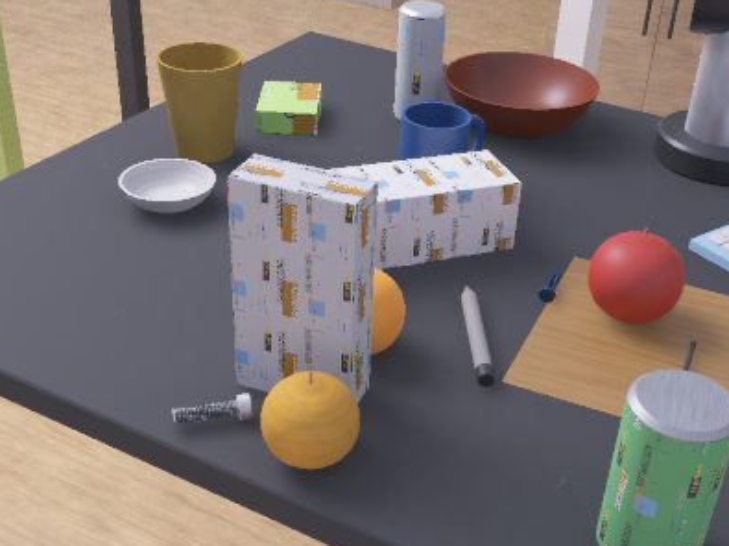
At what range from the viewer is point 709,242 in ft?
3.175

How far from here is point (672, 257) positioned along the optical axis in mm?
834

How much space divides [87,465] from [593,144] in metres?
0.969

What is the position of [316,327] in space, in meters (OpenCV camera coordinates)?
(-0.034, 0.039, 0.722)

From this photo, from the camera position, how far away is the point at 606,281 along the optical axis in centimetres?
83.7

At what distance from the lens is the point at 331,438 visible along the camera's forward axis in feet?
2.197

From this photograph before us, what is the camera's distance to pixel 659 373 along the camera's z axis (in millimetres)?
606

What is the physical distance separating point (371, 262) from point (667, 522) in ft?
0.868

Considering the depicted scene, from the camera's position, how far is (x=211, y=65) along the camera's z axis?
3.666 feet

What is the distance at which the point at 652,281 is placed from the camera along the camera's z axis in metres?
0.822

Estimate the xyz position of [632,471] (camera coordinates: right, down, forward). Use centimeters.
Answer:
(15.8, 11.7, 59.2)

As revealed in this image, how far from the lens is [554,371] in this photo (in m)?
0.806

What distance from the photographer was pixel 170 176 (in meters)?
1.047

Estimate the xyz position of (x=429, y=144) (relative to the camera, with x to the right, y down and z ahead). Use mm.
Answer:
(63, -124, 996)
